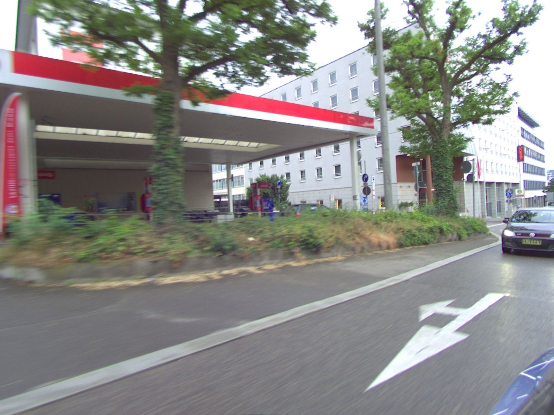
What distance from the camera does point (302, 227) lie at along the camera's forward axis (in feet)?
30.2

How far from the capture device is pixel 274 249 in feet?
27.6

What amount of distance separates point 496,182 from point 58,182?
57.2 meters

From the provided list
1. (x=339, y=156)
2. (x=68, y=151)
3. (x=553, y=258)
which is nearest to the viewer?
(x=553, y=258)

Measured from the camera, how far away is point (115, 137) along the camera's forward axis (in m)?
19.4

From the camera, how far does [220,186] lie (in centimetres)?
6591

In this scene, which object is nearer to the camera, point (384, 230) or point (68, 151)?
point (384, 230)

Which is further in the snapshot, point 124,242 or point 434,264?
point 434,264

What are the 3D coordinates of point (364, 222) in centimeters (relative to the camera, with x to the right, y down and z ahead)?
(280, 45, 1126)

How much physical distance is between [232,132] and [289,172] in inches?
1286

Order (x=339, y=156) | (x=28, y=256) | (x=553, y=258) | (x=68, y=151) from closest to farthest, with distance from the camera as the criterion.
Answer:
(x=28, y=256) → (x=553, y=258) → (x=68, y=151) → (x=339, y=156)

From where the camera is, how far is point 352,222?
10.9 m

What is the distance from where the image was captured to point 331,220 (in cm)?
1126

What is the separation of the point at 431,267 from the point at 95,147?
19.6 m

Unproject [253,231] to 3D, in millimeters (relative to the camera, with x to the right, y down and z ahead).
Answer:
(-650, 622, 9220)

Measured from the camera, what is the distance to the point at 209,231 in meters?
7.78

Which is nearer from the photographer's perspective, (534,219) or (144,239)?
(144,239)

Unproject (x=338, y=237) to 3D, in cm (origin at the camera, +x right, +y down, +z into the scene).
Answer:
(175, 82, 1008)

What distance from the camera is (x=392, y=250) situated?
11.2 metres

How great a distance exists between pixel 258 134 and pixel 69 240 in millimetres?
14223

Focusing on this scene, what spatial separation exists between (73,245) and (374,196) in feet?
97.0

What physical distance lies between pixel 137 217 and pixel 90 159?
63.7 feet

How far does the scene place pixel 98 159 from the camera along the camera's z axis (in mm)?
23878
